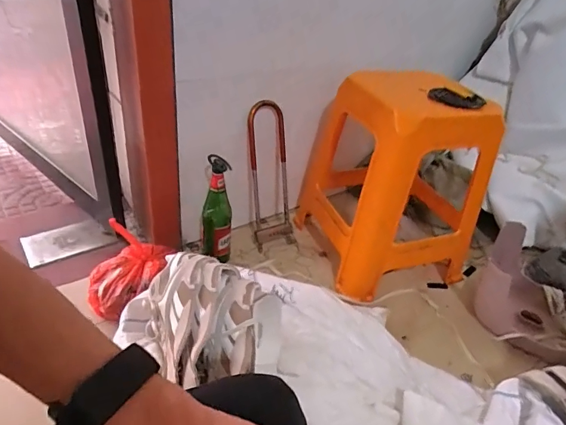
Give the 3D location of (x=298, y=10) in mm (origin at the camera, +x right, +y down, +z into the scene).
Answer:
(35, -463, 938)

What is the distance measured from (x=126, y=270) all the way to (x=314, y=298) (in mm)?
400

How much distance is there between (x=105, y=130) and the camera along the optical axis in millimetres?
1132

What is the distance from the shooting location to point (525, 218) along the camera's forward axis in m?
1.23

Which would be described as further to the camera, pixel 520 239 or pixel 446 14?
pixel 446 14

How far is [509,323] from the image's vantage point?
1.04 m

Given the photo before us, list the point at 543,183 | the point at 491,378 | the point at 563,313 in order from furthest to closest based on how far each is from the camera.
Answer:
the point at 543,183 > the point at 563,313 > the point at 491,378

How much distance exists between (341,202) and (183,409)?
45.80 inches

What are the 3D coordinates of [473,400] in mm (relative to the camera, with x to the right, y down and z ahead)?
(368, 363, 791)

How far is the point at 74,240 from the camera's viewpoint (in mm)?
992

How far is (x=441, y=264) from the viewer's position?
3.568 feet

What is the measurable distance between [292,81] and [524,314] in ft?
2.81

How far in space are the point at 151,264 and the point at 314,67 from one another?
716 mm

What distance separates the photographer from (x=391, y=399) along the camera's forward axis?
721 millimetres

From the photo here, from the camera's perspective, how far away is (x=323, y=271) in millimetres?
1093

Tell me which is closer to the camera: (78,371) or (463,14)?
(78,371)

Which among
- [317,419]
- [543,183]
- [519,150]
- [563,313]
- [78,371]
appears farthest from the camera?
[519,150]

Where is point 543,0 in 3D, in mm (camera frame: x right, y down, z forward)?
(804, -655, 1264)

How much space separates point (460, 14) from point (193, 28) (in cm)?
100.6

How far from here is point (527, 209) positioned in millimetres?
1230

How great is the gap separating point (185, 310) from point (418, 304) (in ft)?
2.01

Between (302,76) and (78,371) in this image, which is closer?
(78,371)

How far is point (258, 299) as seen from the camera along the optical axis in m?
0.64
